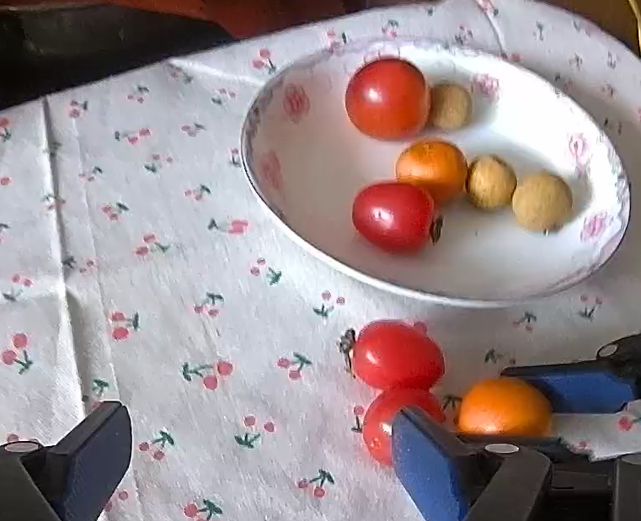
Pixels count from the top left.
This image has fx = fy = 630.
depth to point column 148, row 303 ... 25 cm
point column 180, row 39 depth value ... 40 cm
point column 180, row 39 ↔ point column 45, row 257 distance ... 20 cm
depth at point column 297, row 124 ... 31 cm
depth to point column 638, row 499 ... 8 cm
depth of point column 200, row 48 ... 40 cm
